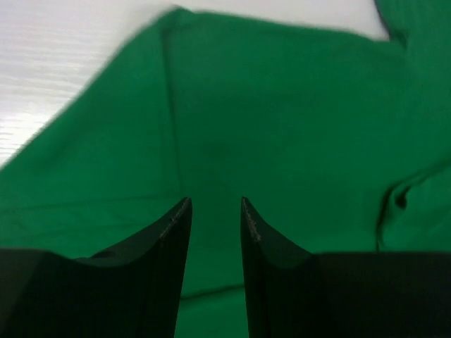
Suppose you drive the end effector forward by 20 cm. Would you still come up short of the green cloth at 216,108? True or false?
false

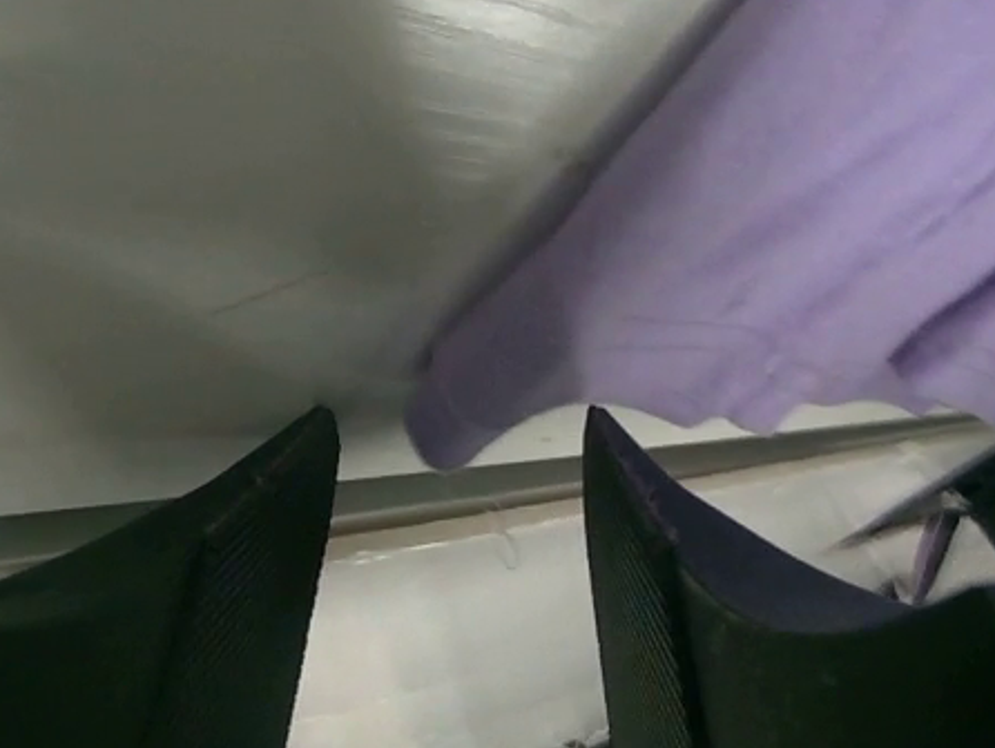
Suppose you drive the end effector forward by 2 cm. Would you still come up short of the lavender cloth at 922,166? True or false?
true

